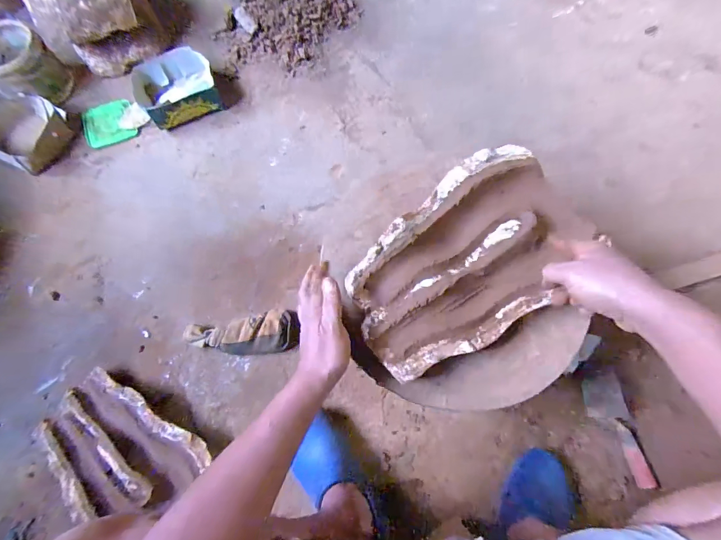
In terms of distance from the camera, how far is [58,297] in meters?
0.830

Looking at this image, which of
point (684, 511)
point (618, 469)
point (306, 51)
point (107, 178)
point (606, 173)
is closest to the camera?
point (684, 511)

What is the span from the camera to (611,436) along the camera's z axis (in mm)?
705

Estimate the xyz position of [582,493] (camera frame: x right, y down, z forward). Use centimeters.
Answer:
(43.6, 44.0, 69.4)

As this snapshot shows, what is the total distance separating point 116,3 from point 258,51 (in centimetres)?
35.6

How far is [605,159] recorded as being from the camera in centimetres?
114.0

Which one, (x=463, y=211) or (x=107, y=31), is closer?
(x=463, y=211)

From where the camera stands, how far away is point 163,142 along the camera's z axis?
982 millimetres

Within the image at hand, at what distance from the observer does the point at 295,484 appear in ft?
2.055

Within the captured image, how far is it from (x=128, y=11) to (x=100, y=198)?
503mm

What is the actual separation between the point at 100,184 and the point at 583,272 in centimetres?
106.9

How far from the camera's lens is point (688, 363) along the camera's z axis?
0.318m

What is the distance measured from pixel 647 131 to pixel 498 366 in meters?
1.040

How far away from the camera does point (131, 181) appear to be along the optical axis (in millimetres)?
958

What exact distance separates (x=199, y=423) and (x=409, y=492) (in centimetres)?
44.3

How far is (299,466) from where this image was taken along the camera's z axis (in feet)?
2.099

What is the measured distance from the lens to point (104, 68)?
0.968m

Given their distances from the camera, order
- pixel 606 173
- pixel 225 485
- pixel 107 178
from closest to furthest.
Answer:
1. pixel 225 485
2. pixel 107 178
3. pixel 606 173

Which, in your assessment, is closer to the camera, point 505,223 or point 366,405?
point 505,223

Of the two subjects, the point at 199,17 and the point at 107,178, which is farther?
the point at 199,17

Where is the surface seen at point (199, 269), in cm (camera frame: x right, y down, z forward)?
(-42.0, -0.2, 92.2)

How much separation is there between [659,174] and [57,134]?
169.3 centimetres

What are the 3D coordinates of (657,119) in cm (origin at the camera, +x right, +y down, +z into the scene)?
(88.3, -44.9, 104.7)
